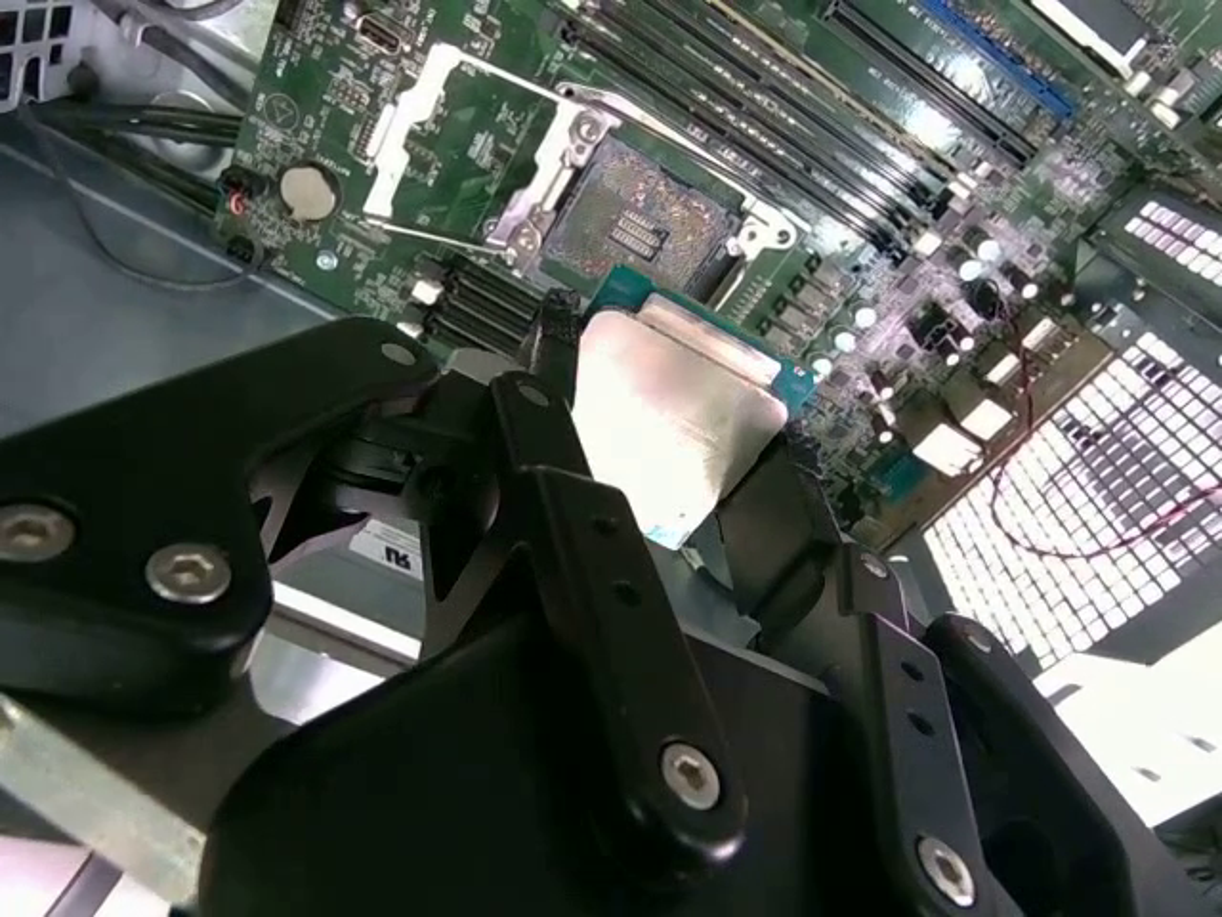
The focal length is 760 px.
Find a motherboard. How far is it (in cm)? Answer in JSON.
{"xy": [871, 182], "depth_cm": 27.1}
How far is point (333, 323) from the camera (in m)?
0.10
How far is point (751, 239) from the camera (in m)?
0.28
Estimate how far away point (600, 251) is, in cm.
28.9
